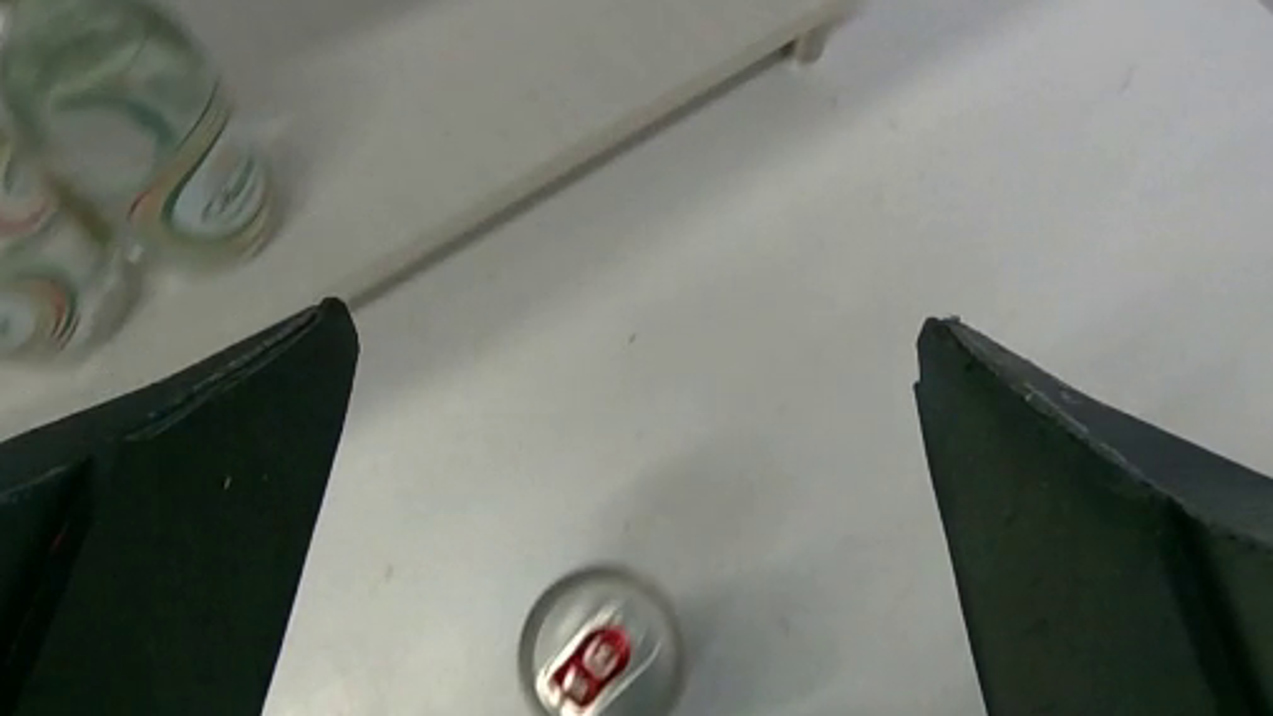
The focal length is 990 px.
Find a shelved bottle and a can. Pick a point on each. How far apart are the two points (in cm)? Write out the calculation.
Shelved bottle: at (112, 92), depth ≈ 32.1 cm
Can: at (601, 641), depth ≈ 29.2 cm
Gap across the image ≈ 23.3 cm
Depth gap = 32.1 − 29.2 = 2.9 cm
Distance = √(gap across the image² + depth gap²) = √(23.3² + 2.9²) = 23.5 cm
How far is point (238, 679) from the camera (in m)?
0.11
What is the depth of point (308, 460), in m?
0.13
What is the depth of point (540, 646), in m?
0.29
